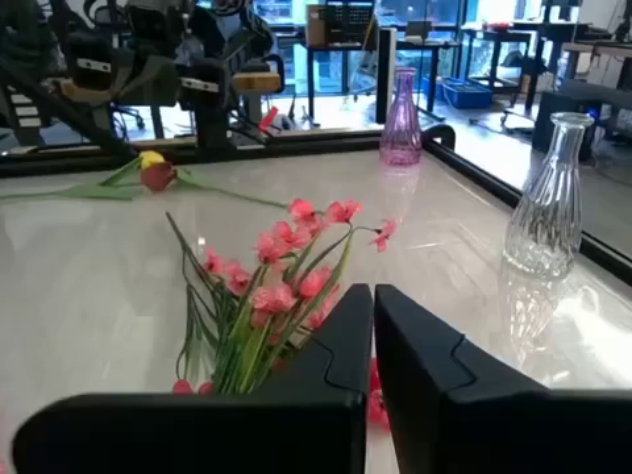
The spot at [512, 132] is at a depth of 399.4 centimetres.
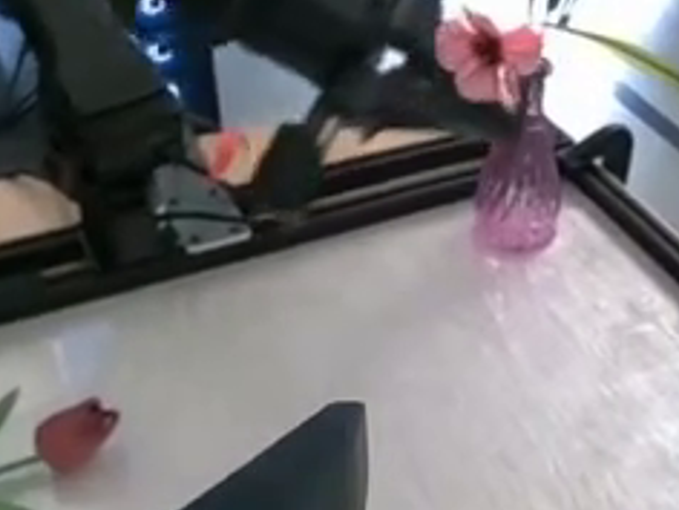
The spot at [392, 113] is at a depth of 43.6 centimetres.
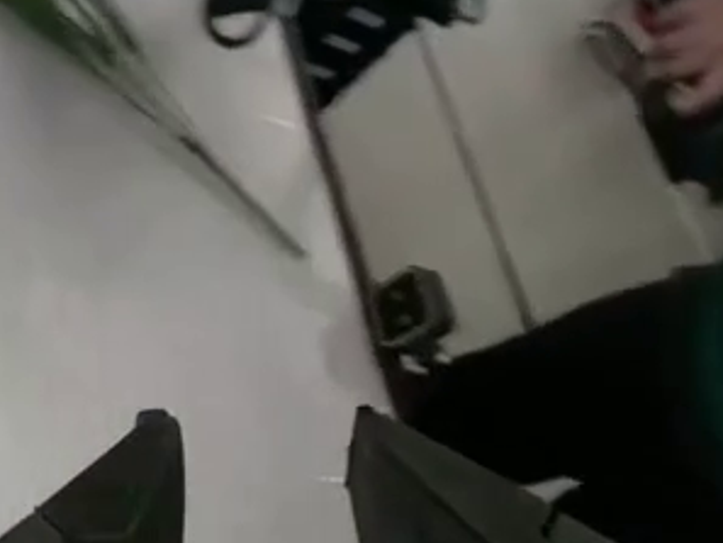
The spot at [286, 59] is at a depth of 66.3 centimetres.
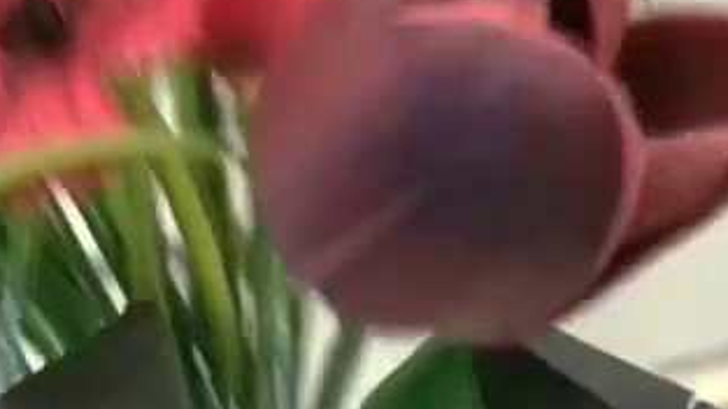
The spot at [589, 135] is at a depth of 6.8 centimetres.
